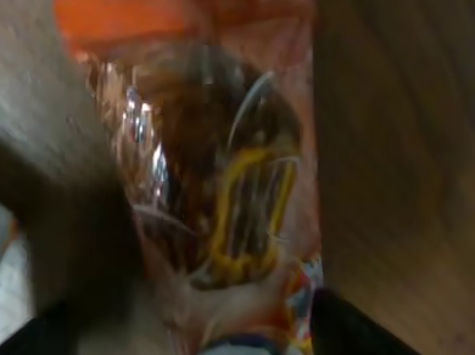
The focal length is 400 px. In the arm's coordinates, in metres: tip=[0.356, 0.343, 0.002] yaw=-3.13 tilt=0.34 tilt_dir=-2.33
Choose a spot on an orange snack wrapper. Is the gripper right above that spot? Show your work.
Orange snack wrapper: pixel (212, 198)
Going straight down, the gripper lands at: (178, 329)
Error right in the picture ≈ 0.001 m
Error up in the picture ≈ 0.037 m
Picture right, in the arm's axes = (cos(yaw), sin(yaw)) = (cos(-3.13), sin(-3.13)) = (-1.000, -0.012)
Picture up, in the arm's axes = (-sin(yaw), cos(yaw)) = (0.012, -1.000)
Move = error right · picture right + error up · picture up = 0.001 · (-1.000, -0.012) + 0.037 · (0.012, -1.000) = (-0.001, -0.037) m
Goal = tip + move = (0.356, 0.343) + (-0.001, -0.037) = (0.355, 0.306) m
Length of the move = √((-0.001)² + (-0.037)²) = 0.037 m
Lined up (within 0.02 m)? 0.037 ≥ 0.02, so no
